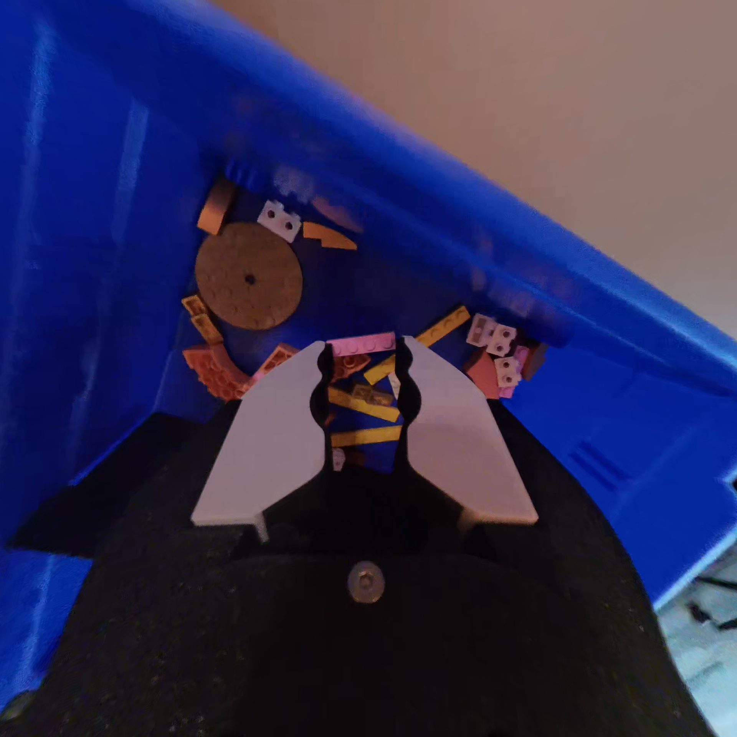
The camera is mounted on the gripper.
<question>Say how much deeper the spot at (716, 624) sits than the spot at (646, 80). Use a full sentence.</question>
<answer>The difference in camera distance, the spot at (716, 624) minus the spot at (646, 80), is 122.0 centimetres.</answer>
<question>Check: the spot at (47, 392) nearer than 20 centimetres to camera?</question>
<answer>Yes.</answer>
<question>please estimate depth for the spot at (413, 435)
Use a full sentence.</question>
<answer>Looking through the camera, the spot at (413, 435) is about 8.0 centimetres away.</answer>
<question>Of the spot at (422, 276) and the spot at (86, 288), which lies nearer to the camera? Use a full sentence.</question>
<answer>Of the two, the spot at (422, 276) and the spot at (86, 288), the one nearest the camera is the spot at (86, 288).</answer>
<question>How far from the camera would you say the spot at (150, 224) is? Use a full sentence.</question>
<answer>The estimated depth of the spot at (150, 224) from the camera is 11.1 centimetres.</answer>
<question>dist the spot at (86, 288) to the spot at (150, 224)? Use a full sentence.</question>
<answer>A straight line from the spot at (86, 288) to the spot at (150, 224) would be 3.1 centimetres long.</answer>
